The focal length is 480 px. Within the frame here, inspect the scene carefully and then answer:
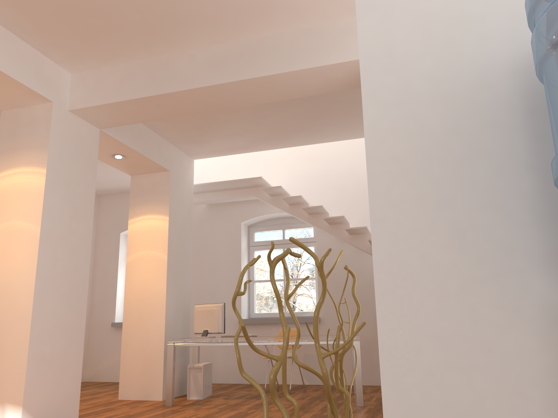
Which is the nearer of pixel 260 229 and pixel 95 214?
pixel 260 229

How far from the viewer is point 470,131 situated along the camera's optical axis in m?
1.17

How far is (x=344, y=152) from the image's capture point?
8.04 metres

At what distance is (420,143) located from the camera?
120 centimetres

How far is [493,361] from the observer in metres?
1.04

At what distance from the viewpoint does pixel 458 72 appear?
1.21m

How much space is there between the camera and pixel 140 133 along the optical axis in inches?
238

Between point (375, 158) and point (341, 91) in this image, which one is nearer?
point (375, 158)

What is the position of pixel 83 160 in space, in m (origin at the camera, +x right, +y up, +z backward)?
(-2.01, 0.50, -4.96)

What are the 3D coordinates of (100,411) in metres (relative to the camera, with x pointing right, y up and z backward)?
(-1.95, -2.22, -5.29)

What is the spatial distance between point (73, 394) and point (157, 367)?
163 centimetres

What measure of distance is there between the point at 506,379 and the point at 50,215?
14.1ft

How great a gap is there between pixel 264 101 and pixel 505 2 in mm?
3600

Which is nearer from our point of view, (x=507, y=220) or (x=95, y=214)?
(x=507, y=220)

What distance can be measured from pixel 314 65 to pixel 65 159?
2568 millimetres

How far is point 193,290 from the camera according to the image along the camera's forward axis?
8.28 metres

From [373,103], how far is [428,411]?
752 mm

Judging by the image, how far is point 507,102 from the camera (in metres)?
1.16

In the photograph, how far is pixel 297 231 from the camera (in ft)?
33.4

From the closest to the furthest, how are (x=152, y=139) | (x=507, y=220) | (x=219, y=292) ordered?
1. (x=507, y=220)
2. (x=152, y=139)
3. (x=219, y=292)

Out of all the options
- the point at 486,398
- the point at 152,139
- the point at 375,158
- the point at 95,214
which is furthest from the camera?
the point at 95,214

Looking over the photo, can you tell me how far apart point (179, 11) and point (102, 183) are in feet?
17.1

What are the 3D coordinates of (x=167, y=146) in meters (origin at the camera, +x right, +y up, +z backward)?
(-1.54, 0.86, -6.68)
